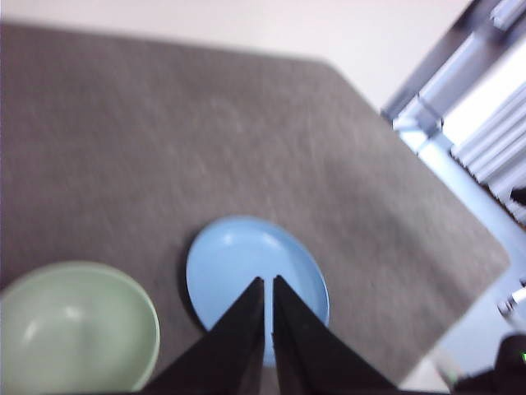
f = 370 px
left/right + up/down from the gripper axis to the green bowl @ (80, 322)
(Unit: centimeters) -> 18.7 centimeters to the left and 17.4 centimeters down
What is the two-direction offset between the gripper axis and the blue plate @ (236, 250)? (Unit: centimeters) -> 4.7 centimeters to the left and 17.9 centimeters down
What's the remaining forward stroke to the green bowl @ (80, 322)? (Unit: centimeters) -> 19.9 centimeters
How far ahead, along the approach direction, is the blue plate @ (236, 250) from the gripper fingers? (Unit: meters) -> 0.354 meters
